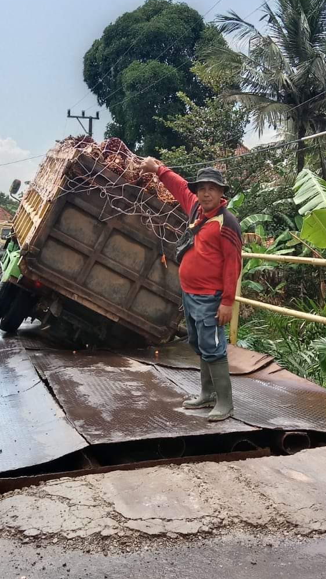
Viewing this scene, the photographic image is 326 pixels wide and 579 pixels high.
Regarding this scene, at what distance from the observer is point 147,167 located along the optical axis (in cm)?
509

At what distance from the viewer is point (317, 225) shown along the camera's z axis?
6897 mm

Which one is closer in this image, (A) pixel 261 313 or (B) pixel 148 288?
(B) pixel 148 288

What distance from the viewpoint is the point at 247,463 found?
3.79 metres

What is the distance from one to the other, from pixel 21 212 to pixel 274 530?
6.86 metres

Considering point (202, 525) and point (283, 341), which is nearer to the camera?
point (202, 525)

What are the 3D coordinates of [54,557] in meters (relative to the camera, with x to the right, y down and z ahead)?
(-0.46, 1.14, 2.76)

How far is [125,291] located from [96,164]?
1399 millimetres

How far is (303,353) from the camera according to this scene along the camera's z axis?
7080mm

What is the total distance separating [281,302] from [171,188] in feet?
26.9

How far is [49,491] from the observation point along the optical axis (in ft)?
11.0

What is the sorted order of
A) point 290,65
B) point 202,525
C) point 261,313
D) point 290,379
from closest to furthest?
point 202,525
point 290,379
point 261,313
point 290,65

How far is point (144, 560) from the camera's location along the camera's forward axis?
275 centimetres

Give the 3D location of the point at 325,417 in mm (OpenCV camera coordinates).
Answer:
(1140, 896, 4622)

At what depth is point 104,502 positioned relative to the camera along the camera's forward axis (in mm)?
3218

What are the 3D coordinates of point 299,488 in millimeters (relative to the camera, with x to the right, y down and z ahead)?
(720, 1047, 3432)

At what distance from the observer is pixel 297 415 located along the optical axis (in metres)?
4.65

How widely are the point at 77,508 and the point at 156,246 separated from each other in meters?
4.57

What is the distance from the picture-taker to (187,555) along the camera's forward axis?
279 centimetres

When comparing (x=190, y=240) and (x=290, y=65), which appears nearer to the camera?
(x=190, y=240)

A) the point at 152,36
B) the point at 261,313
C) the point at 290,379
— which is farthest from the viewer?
the point at 152,36

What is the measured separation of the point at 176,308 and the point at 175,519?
4651 mm

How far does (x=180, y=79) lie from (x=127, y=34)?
17.9 ft
